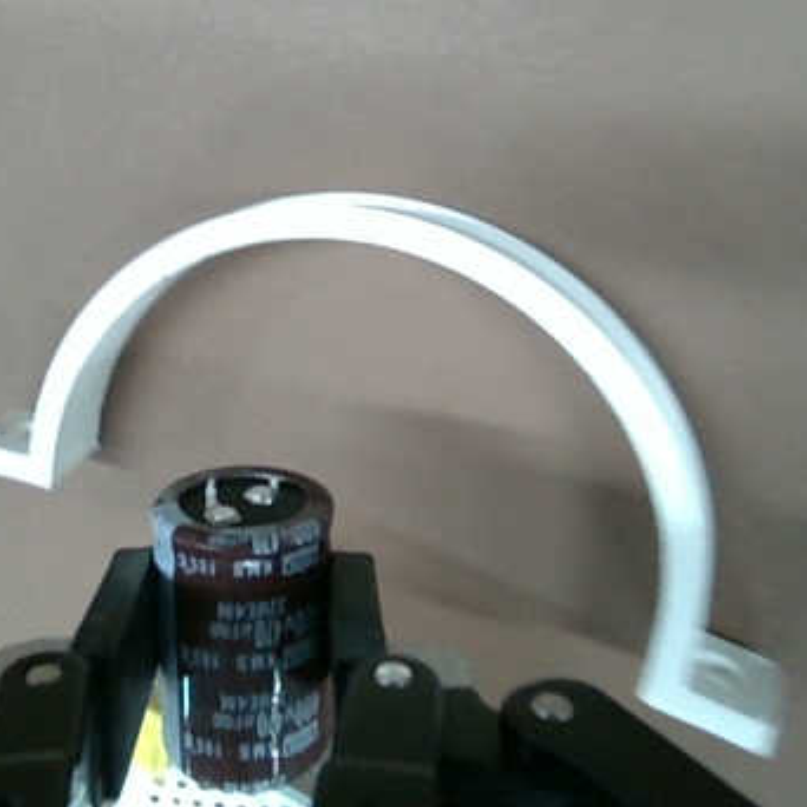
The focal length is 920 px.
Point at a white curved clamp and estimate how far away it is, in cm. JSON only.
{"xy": [480, 246], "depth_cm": 18.2}
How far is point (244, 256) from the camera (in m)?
0.226
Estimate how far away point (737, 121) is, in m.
0.181
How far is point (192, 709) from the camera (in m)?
0.151
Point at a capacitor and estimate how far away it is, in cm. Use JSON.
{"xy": [239, 654], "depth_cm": 14.8}
